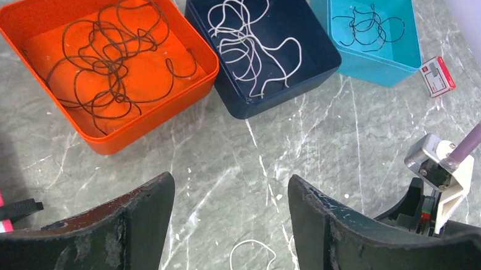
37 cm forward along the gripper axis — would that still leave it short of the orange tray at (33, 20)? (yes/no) no
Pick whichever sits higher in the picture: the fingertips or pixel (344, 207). the fingertips
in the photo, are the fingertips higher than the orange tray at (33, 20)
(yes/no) no
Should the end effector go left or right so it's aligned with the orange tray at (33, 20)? left
